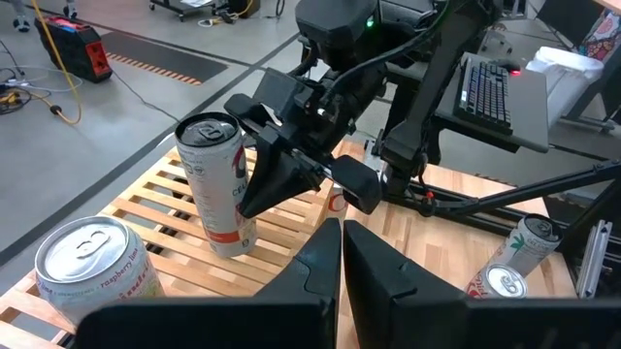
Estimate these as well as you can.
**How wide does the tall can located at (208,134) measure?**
Edge to edge, the tall can located at (208,134) spans 2.1 inches.

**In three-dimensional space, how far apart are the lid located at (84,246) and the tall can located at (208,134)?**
The segment joining the lid located at (84,246) and the tall can located at (208,134) has a length of 4.8 inches.

